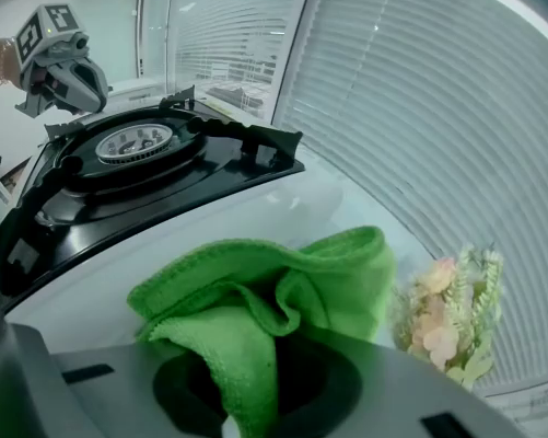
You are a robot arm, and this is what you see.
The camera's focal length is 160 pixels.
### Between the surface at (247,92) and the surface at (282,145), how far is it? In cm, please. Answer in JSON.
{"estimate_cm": 50.4}

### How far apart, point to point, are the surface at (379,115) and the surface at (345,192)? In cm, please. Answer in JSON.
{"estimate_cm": 17.0}

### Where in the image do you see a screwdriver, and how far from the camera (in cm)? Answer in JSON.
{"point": null, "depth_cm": null}

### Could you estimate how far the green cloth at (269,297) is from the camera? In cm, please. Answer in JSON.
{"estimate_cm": 8.8}

